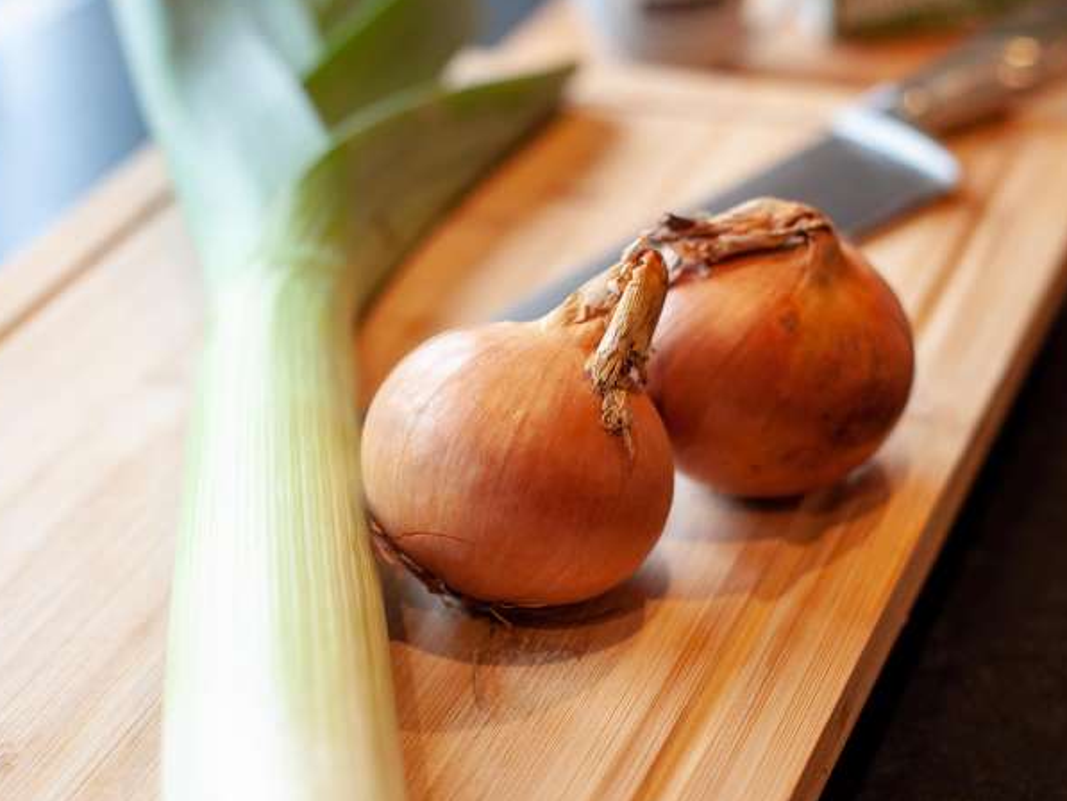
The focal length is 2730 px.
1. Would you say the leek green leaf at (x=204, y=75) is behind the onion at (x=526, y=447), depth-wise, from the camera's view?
yes
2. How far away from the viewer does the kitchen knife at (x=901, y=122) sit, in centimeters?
The kitchen knife at (x=901, y=122) sits about 92.3 centimeters away.
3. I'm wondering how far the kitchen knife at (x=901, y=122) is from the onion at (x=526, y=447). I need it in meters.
Approximately 0.282 meters.
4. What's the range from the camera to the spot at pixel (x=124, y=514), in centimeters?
It's 77.6 centimeters away.
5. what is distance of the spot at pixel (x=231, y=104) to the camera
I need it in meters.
Estimated at 0.890 meters.
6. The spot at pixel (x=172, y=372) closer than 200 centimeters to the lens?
yes
